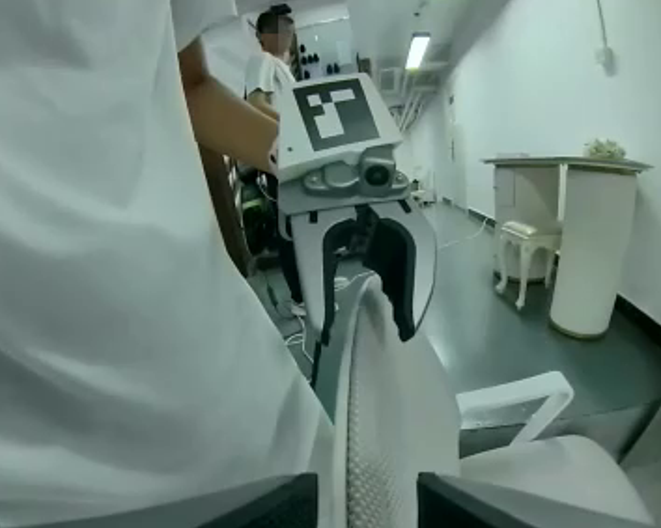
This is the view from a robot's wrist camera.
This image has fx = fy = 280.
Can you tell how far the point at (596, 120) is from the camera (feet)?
4.0
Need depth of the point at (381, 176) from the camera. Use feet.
0.7
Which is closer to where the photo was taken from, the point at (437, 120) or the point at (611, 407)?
point at (611, 407)
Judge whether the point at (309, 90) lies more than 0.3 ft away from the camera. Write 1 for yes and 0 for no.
1
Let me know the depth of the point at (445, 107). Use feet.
15.6
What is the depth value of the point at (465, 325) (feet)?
4.4
